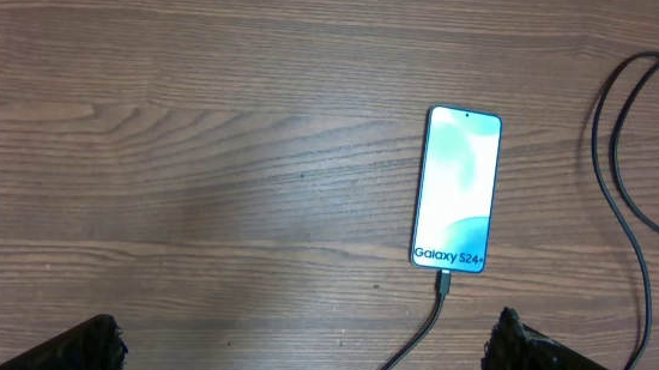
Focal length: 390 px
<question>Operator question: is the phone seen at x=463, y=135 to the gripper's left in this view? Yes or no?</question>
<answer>No.</answer>
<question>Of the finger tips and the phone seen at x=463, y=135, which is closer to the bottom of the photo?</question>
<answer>The finger tips.</answer>
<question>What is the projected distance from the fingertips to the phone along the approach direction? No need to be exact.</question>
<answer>30 cm.</answer>
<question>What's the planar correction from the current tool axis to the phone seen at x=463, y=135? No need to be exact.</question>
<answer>15 cm right / 4 cm down.</answer>
